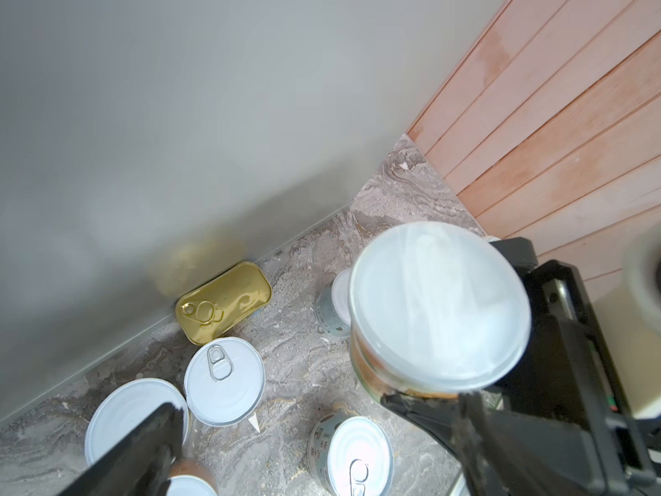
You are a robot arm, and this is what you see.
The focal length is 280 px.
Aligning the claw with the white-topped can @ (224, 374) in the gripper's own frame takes 8.4 centimeters left and 13.0 centimeters down.
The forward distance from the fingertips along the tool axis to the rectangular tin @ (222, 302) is 19.2 centimeters.
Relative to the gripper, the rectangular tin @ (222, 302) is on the left.
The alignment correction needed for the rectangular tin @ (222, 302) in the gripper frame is 9.8 centimeters left and 9.2 centimeters down.
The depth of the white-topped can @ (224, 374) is 27.1 centimeters.
